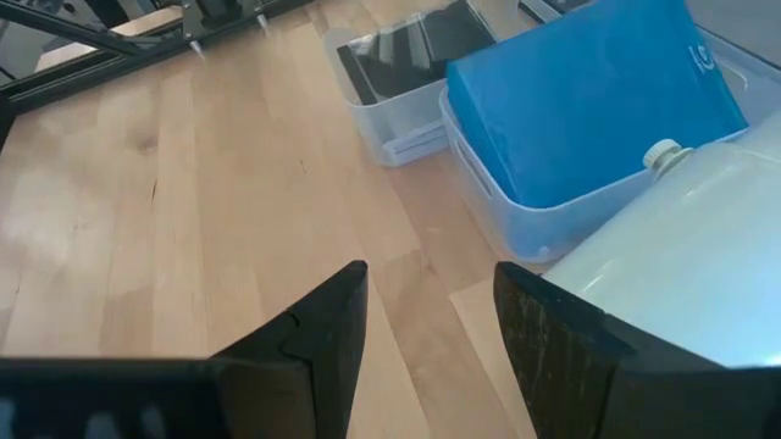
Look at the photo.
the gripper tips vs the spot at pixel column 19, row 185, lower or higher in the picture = lower
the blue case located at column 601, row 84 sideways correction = 0.138 m to the right
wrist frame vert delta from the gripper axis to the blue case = 0.046 m up
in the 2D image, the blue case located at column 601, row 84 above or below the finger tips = above
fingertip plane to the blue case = 0.194 m
